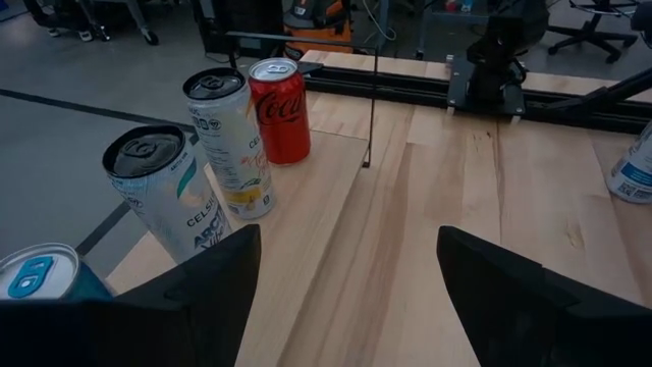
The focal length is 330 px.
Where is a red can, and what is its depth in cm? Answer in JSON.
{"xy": [277, 85], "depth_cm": 35.5}
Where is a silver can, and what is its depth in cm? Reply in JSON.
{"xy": [46, 273], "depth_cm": 18.1}
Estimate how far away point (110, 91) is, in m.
2.592
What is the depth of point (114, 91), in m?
2.589
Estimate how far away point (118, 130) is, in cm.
218.0
